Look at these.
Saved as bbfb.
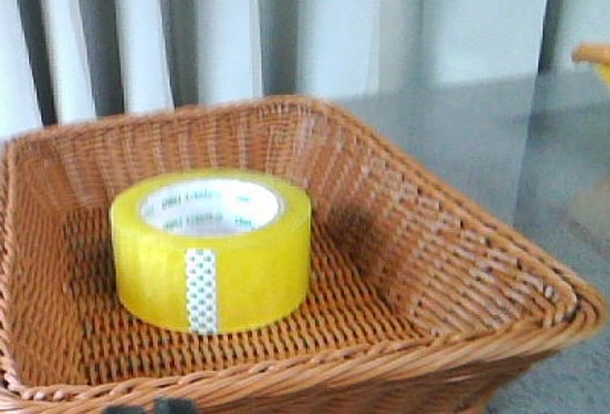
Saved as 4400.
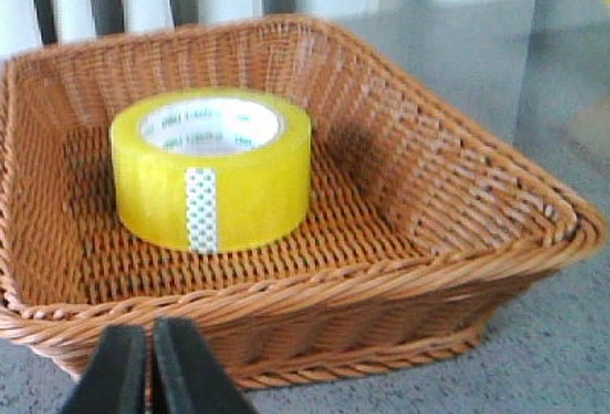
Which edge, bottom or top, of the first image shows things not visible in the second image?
Top.

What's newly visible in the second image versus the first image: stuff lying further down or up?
Down.

